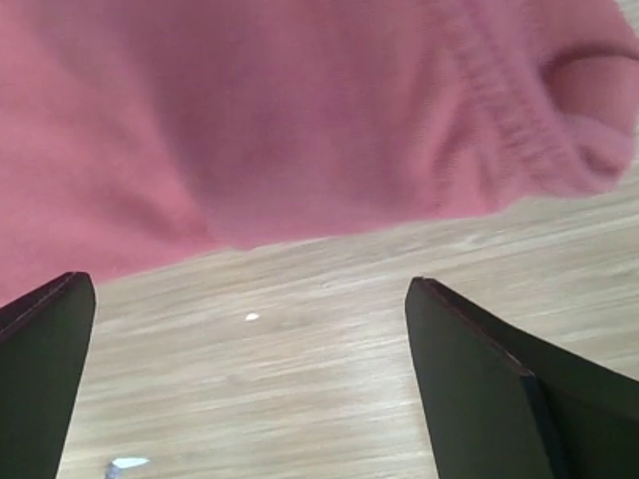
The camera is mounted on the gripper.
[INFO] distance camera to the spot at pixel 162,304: 22.2 cm.
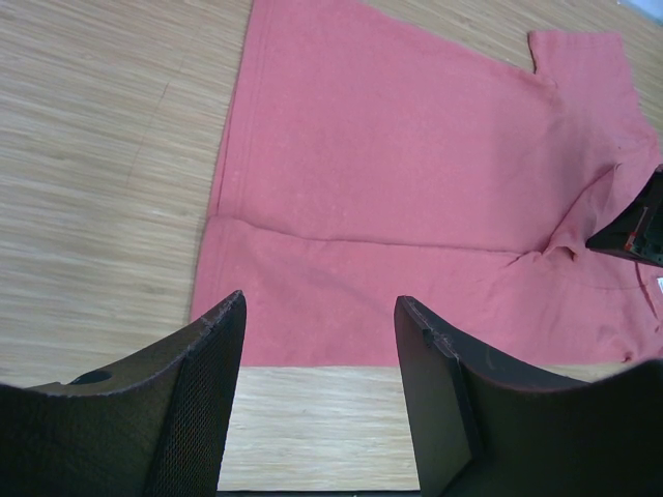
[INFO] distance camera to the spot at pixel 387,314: 40.5 cm.
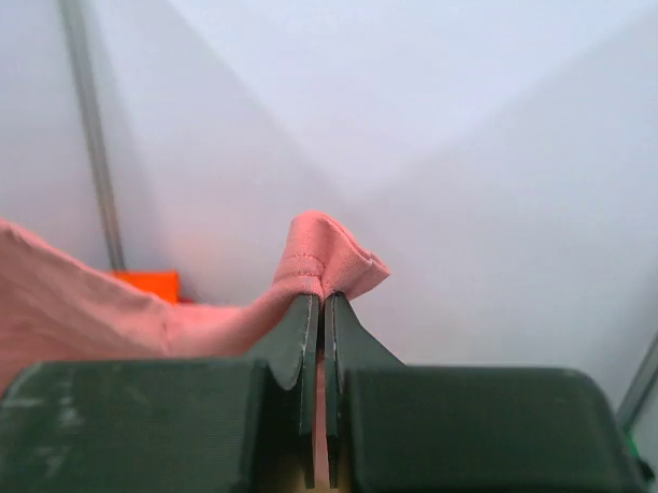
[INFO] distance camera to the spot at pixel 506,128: 65.2 cm.
